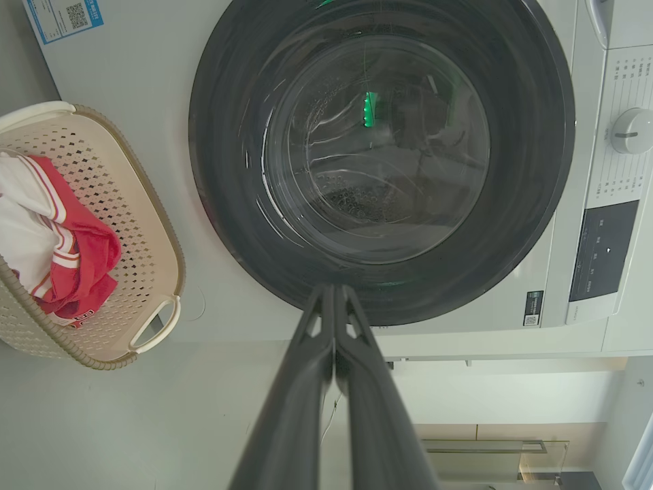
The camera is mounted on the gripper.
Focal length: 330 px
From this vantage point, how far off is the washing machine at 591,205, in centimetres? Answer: 44.7 cm from the camera.
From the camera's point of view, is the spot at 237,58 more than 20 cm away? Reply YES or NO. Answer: YES.
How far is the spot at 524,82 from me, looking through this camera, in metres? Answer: The camera is 0.370 m from the spot at 524,82.
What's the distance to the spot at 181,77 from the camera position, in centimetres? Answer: Looks like 44.1 cm.
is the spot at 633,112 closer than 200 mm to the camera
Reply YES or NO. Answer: NO.
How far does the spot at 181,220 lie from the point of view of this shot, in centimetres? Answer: Close to 52.5 cm.
